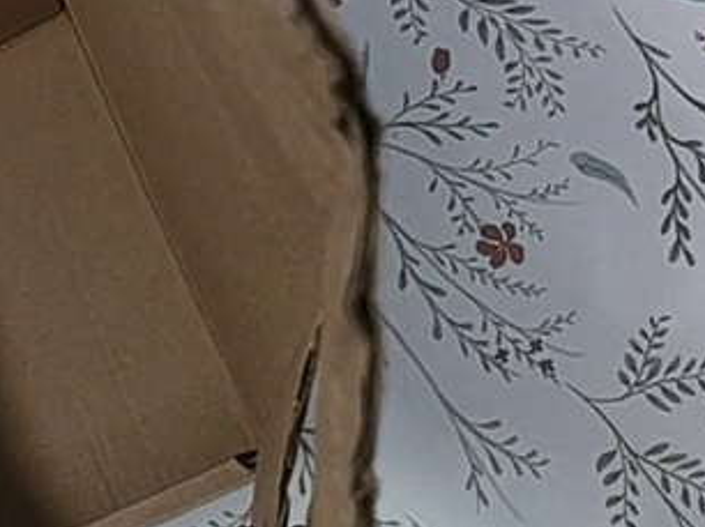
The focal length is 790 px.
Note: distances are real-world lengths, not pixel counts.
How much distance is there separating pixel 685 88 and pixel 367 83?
0.340 feet

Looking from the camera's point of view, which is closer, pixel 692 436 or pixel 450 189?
pixel 692 436

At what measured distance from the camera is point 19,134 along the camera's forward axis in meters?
0.246

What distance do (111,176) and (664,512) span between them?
19.5cm

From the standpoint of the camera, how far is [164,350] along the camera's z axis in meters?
0.225

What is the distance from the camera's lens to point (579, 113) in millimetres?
235

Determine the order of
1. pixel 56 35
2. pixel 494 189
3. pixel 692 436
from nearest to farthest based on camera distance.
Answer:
pixel 692 436 → pixel 494 189 → pixel 56 35

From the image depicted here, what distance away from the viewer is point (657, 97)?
9.21 inches

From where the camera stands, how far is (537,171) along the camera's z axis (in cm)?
23.2

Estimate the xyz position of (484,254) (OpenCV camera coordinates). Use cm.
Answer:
(3.8, -0.2, 22.7)

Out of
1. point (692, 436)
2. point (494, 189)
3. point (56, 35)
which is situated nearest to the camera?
point (692, 436)

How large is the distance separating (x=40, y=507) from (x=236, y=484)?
0.066m

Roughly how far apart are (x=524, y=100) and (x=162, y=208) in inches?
4.56

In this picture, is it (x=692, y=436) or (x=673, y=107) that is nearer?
(x=692, y=436)

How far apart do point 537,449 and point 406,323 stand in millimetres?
52

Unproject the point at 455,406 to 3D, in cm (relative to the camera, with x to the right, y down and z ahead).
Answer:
(2.9, 4.0, 21.6)

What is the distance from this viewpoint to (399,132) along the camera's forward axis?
9.38 inches

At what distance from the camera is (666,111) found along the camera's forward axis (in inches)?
9.16

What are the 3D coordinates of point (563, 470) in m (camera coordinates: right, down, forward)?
(0.059, 0.058, 0.209)

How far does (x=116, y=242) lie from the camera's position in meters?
0.234

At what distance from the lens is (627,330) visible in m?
0.217

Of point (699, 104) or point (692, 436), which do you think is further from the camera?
point (699, 104)

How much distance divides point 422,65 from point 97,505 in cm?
16.7
